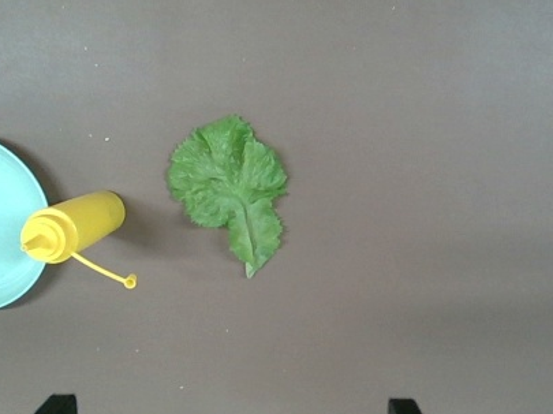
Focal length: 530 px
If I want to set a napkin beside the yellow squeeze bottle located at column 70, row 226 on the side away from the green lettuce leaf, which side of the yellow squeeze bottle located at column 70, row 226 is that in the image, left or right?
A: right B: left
B
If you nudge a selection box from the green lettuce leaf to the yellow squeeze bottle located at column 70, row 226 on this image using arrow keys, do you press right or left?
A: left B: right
A
